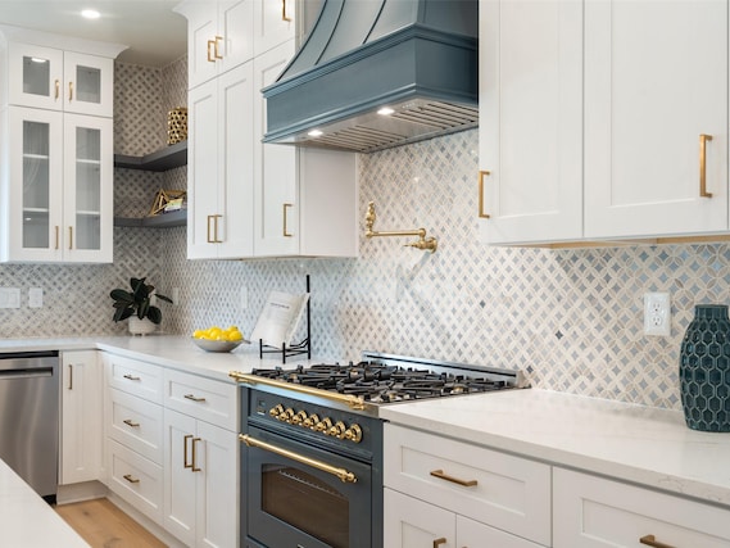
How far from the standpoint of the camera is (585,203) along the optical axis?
1866 millimetres

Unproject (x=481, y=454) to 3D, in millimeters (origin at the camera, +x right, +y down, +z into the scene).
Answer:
(279, 433, 1750)

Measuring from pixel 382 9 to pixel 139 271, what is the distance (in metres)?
3.21

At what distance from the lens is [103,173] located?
15.0 feet

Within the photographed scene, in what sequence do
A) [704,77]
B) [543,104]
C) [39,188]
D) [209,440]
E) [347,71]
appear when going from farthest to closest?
[39,188]
[209,440]
[347,71]
[543,104]
[704,77]

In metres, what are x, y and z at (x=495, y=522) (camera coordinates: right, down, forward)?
(0.31, 0.58, 1.71)

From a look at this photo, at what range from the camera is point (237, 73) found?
341 centimetres

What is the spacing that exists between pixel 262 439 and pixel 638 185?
1.58 m

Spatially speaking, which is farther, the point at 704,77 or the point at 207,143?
the point at 207,143

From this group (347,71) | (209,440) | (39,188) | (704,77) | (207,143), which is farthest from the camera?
(39,188)

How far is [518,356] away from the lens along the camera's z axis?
247cm

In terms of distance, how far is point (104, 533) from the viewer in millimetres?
3666

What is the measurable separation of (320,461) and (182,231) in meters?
2.86

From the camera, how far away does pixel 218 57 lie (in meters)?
3.58

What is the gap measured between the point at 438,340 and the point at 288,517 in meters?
0.84

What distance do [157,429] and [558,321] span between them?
205cm

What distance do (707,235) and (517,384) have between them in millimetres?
928

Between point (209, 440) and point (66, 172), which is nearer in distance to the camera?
point (209, 440)

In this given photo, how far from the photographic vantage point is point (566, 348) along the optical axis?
90.9 inches

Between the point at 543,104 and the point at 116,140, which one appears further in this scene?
the point at 116,140

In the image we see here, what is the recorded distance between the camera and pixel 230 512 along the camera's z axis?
9.33ft

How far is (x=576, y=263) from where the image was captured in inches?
90.3

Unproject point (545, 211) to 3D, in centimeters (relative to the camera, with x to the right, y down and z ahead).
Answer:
(49, -17, 197)
